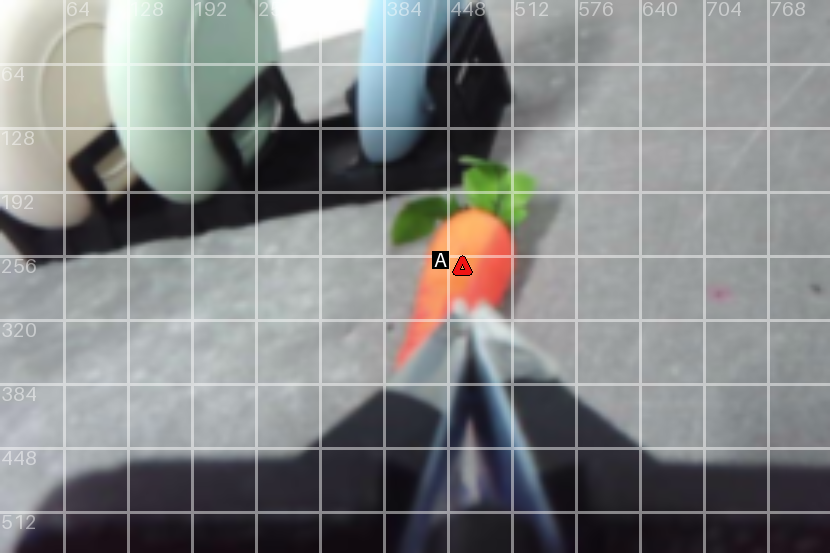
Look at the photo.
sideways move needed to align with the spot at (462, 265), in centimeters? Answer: 0.3 centimeters to the left
